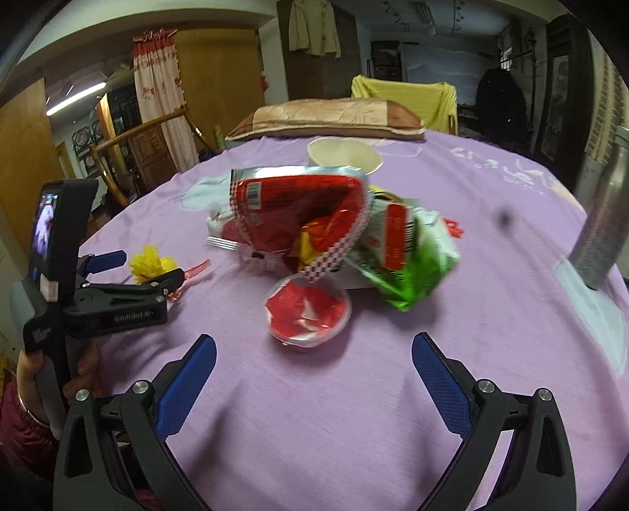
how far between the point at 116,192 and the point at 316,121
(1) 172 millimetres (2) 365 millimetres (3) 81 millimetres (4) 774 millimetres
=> (4)
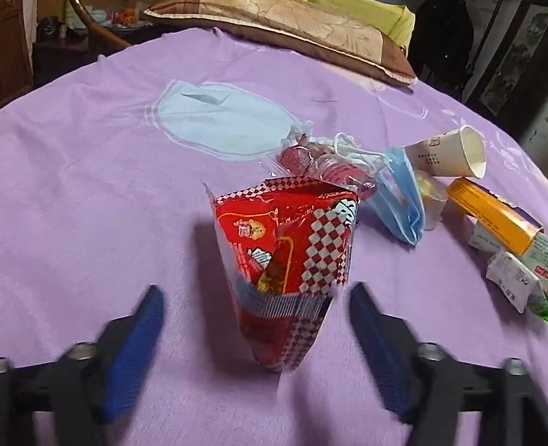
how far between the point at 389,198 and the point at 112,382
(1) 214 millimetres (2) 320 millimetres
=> (1)
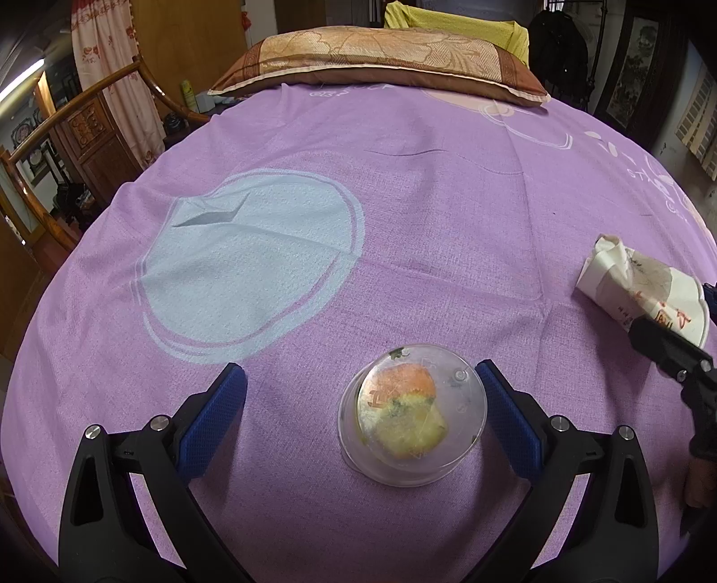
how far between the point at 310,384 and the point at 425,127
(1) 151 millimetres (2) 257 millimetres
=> (2)
